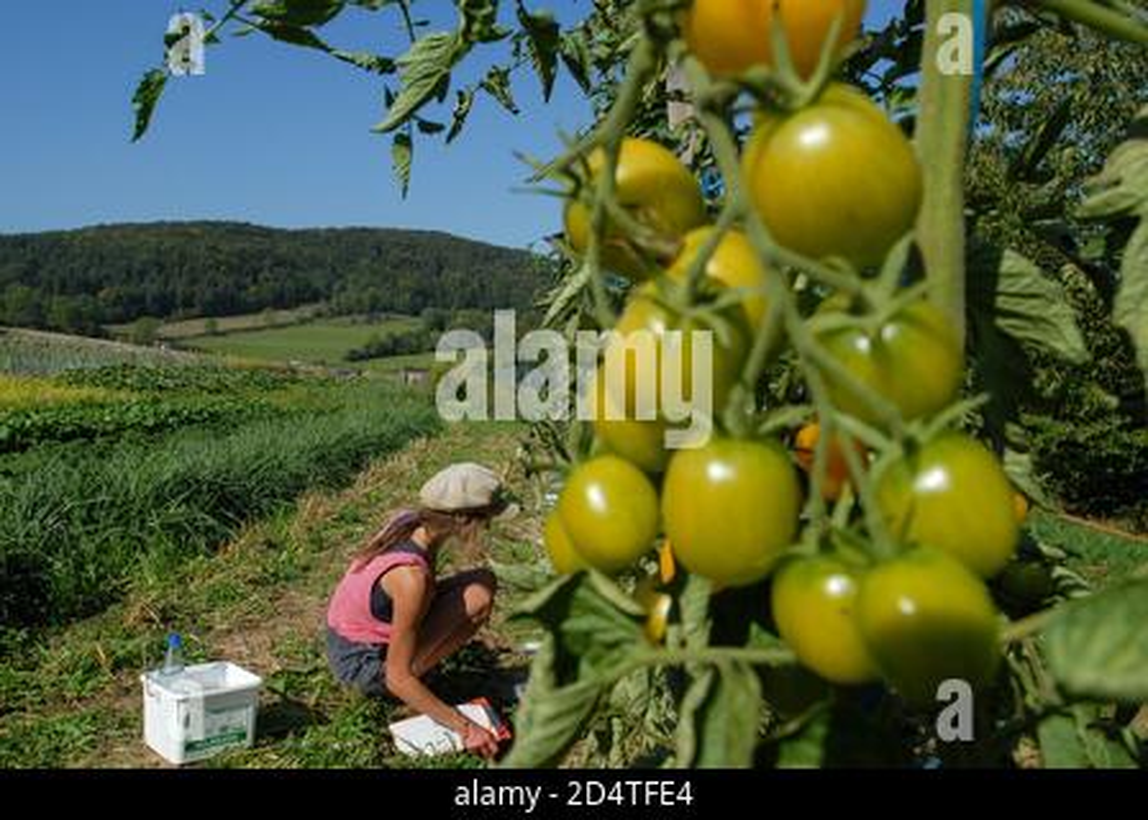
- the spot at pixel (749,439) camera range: 213 cm
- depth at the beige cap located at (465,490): 491 cm
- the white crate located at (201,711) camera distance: 449 cm
